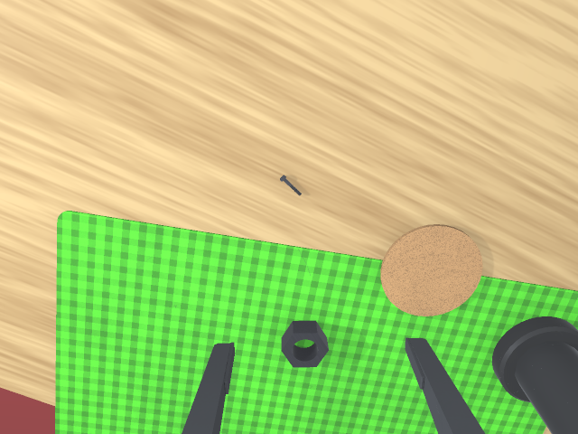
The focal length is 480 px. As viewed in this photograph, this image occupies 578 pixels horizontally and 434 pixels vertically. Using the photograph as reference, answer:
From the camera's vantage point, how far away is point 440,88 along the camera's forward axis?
0.39m

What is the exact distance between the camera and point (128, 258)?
43.2 centimetres

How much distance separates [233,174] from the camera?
16.06 inches

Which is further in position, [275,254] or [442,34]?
[275,254]

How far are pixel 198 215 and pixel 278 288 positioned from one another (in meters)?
0.10

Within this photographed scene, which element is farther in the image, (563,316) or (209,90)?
(563,316)

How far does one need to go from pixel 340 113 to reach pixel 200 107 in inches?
4.48

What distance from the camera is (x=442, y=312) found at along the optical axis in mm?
455

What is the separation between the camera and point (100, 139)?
39.5cm

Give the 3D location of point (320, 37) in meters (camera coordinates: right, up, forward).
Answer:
(0.024, 0.138, 0.369)

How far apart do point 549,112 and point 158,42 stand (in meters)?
0.32

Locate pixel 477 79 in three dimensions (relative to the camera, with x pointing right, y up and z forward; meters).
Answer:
(0.150, 0.110, 0.383)

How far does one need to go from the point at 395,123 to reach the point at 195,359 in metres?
0.29

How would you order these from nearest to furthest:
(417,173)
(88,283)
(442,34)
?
(442,34)
(417,173)
(88,283)

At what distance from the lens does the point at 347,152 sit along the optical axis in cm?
40.3

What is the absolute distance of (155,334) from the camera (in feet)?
1.52

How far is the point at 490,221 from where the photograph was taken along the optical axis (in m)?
0.43
